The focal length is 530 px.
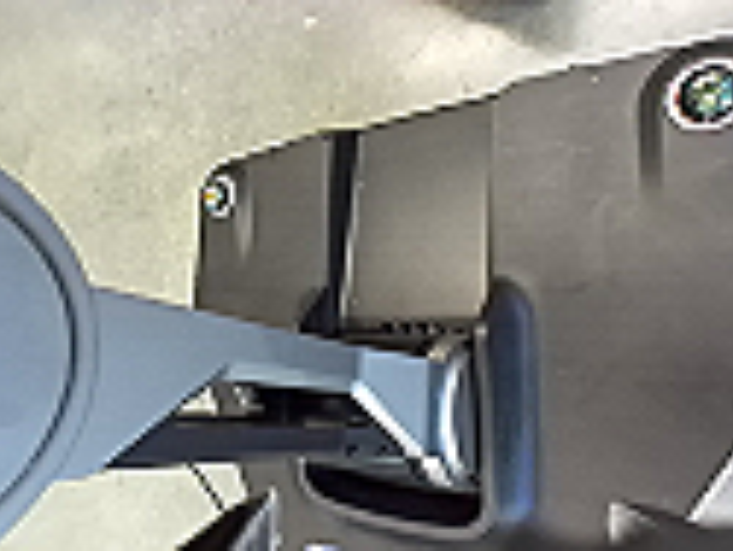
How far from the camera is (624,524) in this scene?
105 mm

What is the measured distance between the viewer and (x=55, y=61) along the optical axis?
1.46 metres

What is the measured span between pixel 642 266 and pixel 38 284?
0.40 meters

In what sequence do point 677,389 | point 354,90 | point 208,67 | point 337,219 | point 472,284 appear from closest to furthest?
point 677,389 → point 472,284 → point 337,219 → point 354,90 → point 208,67

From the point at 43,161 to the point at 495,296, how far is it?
1494mm

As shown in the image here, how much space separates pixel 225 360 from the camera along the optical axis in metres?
0.26

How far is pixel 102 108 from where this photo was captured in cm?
133.2

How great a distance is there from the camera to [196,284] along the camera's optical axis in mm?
719

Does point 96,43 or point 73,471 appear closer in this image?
point 73,471

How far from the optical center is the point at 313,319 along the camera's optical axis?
587 millimetres

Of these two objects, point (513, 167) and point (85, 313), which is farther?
point (513, 167)

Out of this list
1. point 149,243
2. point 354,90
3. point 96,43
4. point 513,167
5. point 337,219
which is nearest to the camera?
point 513,167

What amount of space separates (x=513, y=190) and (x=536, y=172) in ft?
0.08

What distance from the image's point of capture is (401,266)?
0.57 m

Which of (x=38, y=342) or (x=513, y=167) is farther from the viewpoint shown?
(x=513, y=167)

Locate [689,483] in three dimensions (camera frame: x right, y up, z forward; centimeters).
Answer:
(22.8, -14.8, 37.1)

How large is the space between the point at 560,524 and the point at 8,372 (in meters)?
0.39

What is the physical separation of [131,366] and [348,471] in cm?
35.1

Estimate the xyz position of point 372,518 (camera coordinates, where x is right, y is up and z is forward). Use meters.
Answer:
(0.005, -0.212, 0.461)

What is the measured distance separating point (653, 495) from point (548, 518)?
0.257 feet

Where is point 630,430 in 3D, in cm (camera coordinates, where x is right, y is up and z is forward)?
(19.8, -11.7, 39.4)

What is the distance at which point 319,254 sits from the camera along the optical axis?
0.60m

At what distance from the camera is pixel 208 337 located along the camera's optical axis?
0.25m
